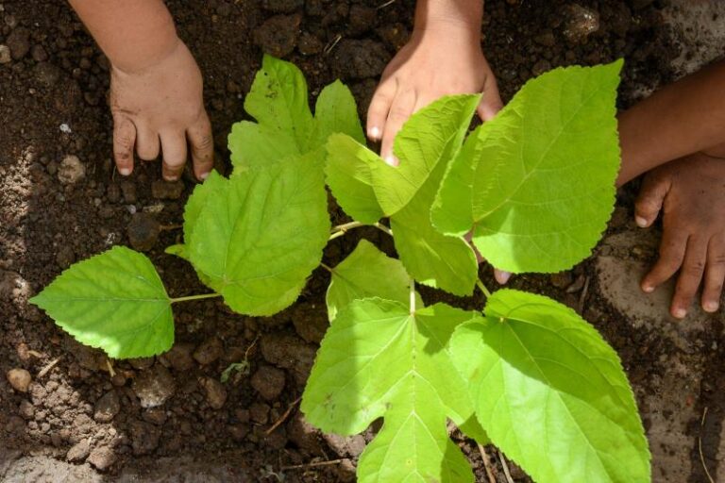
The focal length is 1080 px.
- I'm curious how wide the large green leaf @ column 540, row 173 is. Reply in plain English.
- About 0.087 m across.
- Could you figure out which of the dry stick @ column 311, row 464 and the seedling is farther away? Reply in plain English.
- Looks like the dry stick.
- how big is the large green leaf @ column 540, row 173 lengthwise
Reply in plain English.
- Roughly 0.130 m.
- Estimate the distance between the camera and the large green leaf @ column 540, row 173. Reply in plain English.
- Estimated at 0.593 m.
- The plant stem @ column 194, row 297 is how far from the camera? Reply in plain English.
- Somewhere near 0.691 m.
